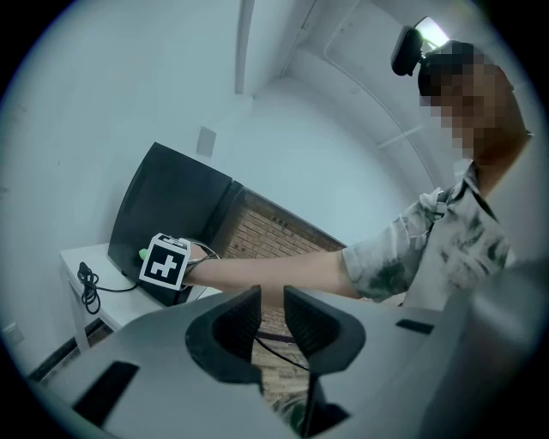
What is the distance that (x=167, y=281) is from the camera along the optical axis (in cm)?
15.0

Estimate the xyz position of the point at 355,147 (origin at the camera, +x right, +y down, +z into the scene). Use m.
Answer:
(1.083, -0.987, 1.441)

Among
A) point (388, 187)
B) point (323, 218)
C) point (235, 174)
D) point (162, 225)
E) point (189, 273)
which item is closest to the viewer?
point (189, 273)

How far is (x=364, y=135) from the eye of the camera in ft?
4.94

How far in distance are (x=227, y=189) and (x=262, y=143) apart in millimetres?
1004

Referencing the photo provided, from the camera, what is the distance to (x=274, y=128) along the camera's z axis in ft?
3.81

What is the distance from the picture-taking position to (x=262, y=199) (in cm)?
127.5

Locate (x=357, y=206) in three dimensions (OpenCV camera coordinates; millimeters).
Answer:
(990, -170, 1402)

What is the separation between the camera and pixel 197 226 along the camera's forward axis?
13.00 inches

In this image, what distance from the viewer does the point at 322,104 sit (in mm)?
1326

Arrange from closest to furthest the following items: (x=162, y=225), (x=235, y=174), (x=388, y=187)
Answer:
(x=162, y=225)
(x=235, y=174)
(x=388, y=187)

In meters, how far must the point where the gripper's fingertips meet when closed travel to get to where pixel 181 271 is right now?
0.16

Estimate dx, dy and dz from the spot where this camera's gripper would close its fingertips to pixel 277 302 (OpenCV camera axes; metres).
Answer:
(-0.004, 0.082, 0.083)

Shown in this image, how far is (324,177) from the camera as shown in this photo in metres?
1.28

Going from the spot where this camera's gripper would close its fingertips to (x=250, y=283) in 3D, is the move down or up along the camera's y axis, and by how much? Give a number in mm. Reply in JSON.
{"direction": "down", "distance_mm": 48}

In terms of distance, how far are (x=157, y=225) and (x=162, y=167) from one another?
183 millimetres

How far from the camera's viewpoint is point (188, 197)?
330 mm

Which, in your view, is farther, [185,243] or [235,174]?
[235,174]

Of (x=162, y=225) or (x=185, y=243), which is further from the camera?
(x=162, y=225)

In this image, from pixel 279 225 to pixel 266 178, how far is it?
0.48 m

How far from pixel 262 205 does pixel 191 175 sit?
94.4cm

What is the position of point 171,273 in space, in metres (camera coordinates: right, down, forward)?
(-0.155, 0.080, 0.155)

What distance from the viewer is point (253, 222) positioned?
4.089 ft

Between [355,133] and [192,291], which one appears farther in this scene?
[355,133]

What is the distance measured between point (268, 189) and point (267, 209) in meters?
0.22

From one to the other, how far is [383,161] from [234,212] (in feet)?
7.85

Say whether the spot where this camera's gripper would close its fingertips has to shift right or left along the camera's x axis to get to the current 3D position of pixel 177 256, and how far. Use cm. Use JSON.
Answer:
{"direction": "left", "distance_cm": 15.6}
